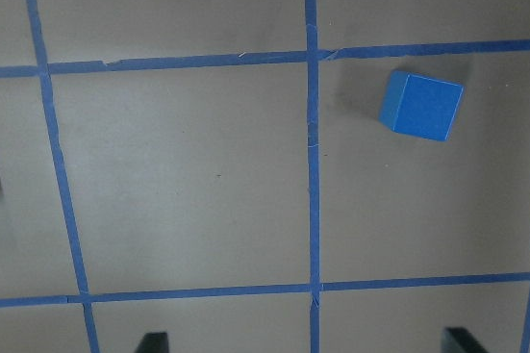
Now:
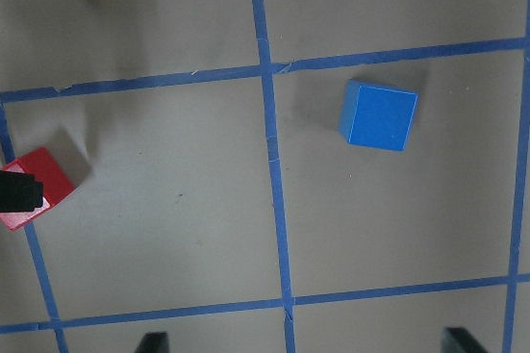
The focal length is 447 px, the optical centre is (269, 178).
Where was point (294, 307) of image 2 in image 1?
[321, 293]
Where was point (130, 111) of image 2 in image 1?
[176, 89]
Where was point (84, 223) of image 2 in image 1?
[121, 198]
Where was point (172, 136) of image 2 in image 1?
[215, 116]
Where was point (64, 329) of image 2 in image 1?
[93, 304]
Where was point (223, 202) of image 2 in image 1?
[260, 185]
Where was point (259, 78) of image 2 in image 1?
[305, 63]
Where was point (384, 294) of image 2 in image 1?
[410, 285]
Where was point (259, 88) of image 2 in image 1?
[304, 74]
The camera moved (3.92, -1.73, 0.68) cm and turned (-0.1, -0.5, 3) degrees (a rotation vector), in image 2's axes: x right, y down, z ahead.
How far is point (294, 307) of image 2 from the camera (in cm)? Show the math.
Match in image 1: (321, 293)
Lens distortion: small
Corrected for the turn = (321, 293) rotated by (0.1, 0.5, -3) degrees = (331, 289)
Disparity in x = 331 - 294 = 37 px
Pixels from centre = 331 - 269 = 62 px
Depth = (focal length * move right - pixels from centre * move ahead) / disparity = (447 * 3.92 - 62 * 0.68) / 37 = (1752.24 - 42.16) / 37 = 1710.08 / 37 = 46.2 cm
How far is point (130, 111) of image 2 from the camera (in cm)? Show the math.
Match in image 1: (176, 89)
Lens distortion: small
Corrected for the turn = (176, 89) rotated by (0.1, 0.5, -3) degrees = (175, 93)
Disparity in x = 175 - 130 = 45 px
Pixels from centre = 175 - 269 = -94 px
Depth = (focal length * move right - pixels from centre * move ahead) / disparity = (447 * 3.92 - (-94) * 0.68) / 45 = (1752.24 - (-63.92)) / 45 = 1816.16 / 45 = 40.4 cm
